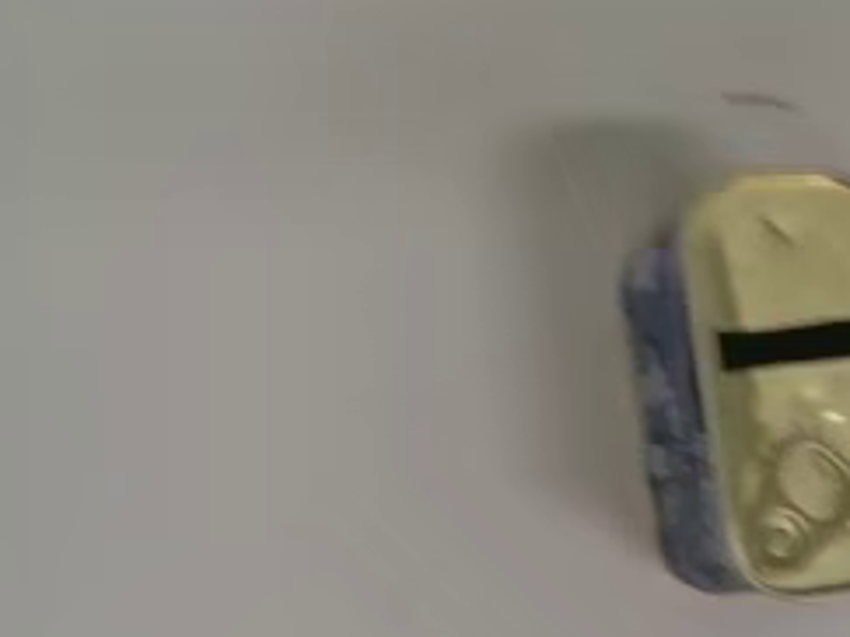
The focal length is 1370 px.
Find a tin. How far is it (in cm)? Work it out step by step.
Position in the image: (767, 295)
Endpoints: (743, 177), (804, 593)
Size in the image = √((804 − 743)² + (593 − 177)²) = 420 px
Real size ≈ 9.5 cm
Distance from the camera = focal length × real size ÷ size in the image = 1370 × 9.5 ÷ 420 = 31.0 cm
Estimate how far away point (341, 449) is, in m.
0.331
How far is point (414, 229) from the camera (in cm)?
34.6
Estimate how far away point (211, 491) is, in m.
0.319
